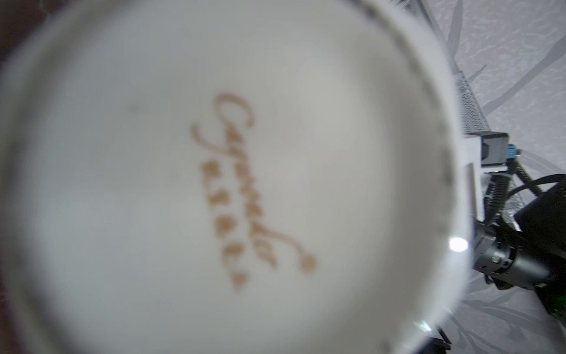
More than 0.4 m between the camera and the spot at pixel column 470, row 26? (yes/no) -> yes
I'm trying to figure out if the spot at pixel column 490, row 292 or the spot at pixel column 253, row 304 is closer to the camera. Which? -> the spot at pixel column 253, row 304
I'd like the distance from the camera to the spot at pixel column 290, row 291. Give it in meters. -> 0.094 m
How far from the spot at pixel column 463, row 54 is the spot at pixel column 491, row 314, in meters? -> 0.710 m
What distance separates the spot at pixel column 463, row 54 from the camera, in meters? -> 0.544 m
what is distance of the spot at pixel column 491, row 314 to the camera
Give it in meters. -> 0.589 m
How far off is the spot at pixel column 490, row 139 from whoever took this picture, in meters? -> 0.197 m
